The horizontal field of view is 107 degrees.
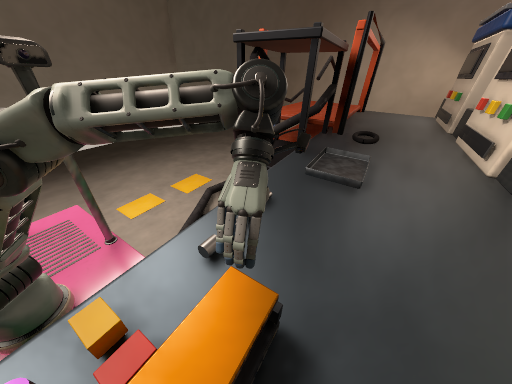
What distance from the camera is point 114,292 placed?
1.610ft

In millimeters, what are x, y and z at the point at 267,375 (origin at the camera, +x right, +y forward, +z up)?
(22, 364, -350)

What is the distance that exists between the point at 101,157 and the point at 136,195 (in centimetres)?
167.1

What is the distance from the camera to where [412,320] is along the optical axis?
1.489 ft

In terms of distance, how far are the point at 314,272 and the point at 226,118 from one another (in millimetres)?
489

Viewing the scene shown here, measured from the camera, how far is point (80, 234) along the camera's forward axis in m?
0.925

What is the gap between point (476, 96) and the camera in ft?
5.862

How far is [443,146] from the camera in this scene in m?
1.638

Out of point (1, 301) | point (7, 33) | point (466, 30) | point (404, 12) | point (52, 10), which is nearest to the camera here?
point (1, 301)

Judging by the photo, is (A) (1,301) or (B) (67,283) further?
(B) (67,283)

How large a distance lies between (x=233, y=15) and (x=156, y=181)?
186.75 inches

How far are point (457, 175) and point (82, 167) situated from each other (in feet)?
14.093

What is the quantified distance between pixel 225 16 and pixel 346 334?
6523 millimetres

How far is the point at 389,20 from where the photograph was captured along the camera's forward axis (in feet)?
10.997

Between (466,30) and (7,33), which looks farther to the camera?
(7,33)

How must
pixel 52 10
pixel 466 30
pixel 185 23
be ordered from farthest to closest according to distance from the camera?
pixel 185 23 > pixel 52 10 > pixel 466 30

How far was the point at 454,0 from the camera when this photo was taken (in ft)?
9.539

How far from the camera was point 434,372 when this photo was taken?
1.229 feet

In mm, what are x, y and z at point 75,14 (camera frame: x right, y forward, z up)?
(-3888, 4109, 3823)

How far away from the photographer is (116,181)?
2608 millimetres

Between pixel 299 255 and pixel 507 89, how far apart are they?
182.0 cm

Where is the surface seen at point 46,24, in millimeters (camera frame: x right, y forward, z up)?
(-4202, 3826, 3359)

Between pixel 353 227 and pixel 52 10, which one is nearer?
pixel 353 227
